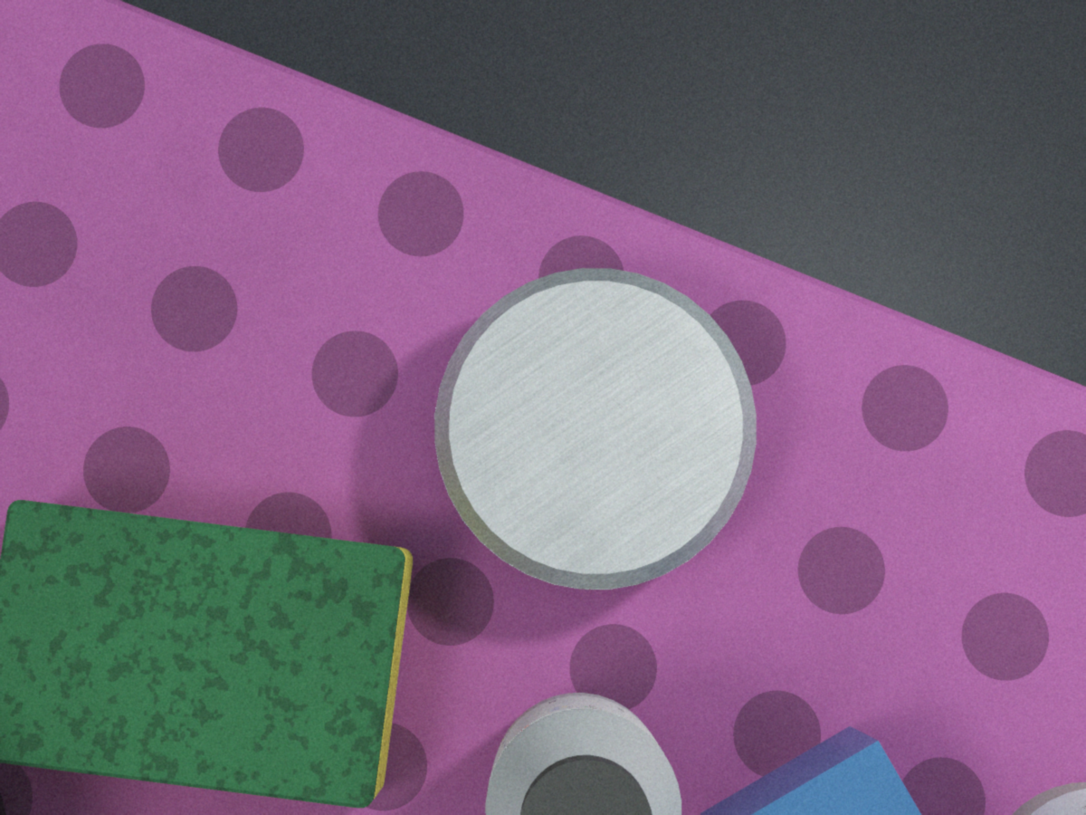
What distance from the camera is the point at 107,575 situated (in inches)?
21.15

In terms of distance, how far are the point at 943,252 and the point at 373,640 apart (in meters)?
0.915

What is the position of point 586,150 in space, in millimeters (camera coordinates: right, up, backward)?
(29, 171, -1387)

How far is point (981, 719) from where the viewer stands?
57.3cm

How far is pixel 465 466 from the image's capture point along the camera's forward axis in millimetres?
543

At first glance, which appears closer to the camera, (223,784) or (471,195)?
(223,784)

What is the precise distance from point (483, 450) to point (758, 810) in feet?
0.380

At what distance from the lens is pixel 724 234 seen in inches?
54.44

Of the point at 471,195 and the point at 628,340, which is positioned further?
the point at 471,195

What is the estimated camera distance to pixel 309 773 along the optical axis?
1.750ft

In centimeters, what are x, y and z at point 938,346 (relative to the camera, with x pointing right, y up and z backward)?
(11.0, 1.7, -58.1)

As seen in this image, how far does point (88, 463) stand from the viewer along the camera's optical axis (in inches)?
22.77

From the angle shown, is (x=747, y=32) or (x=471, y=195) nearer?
(x=471, y=195)

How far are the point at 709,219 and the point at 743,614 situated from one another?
830 mm

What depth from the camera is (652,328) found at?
54.6 cm

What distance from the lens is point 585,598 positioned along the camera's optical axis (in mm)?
576
